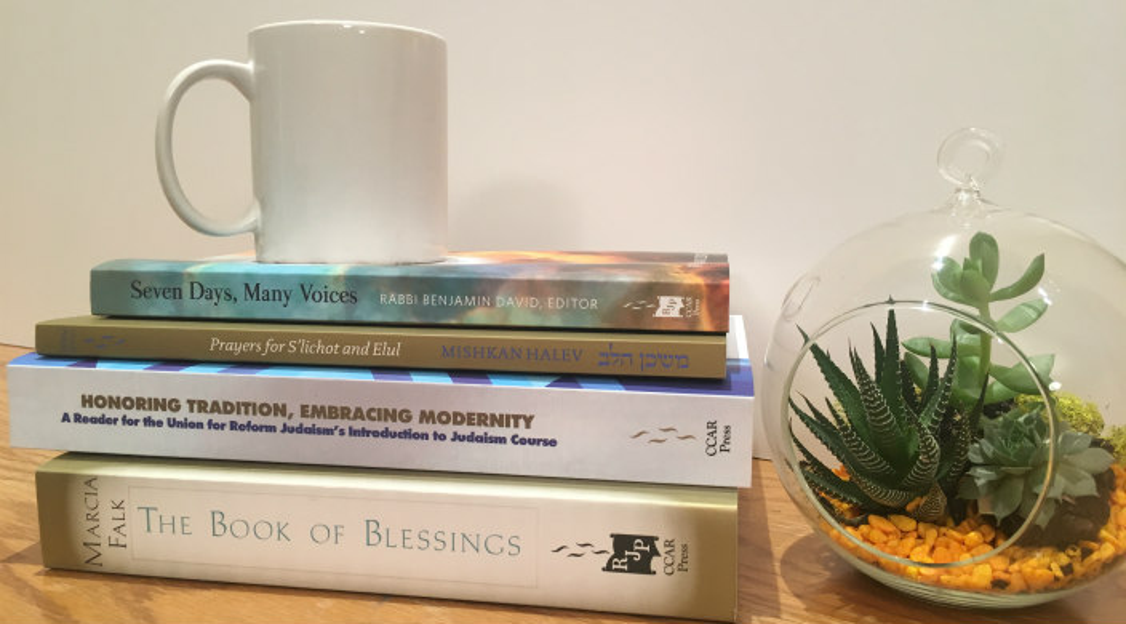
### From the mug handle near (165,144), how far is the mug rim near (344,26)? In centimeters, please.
The segment joining the mug handle near (165,144) and the mug rim near (344,26) has a length of 9.4 cm.

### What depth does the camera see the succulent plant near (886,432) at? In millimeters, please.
From the lens, the succulent plant near (886,432) is about 479 mm away.

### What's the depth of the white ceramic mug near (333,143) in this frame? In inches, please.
Looking through the camera, the white ceramic mug near (333,143) is about 21.5 in away.

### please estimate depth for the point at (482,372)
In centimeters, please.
From the viewpoint of this photo, the point at (482,372) is 50.7 cm away.

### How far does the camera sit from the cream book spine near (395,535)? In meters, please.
The cream book spine near (395,535) is at a depth of 0.503 m.

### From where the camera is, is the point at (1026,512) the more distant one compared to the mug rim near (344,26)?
No.

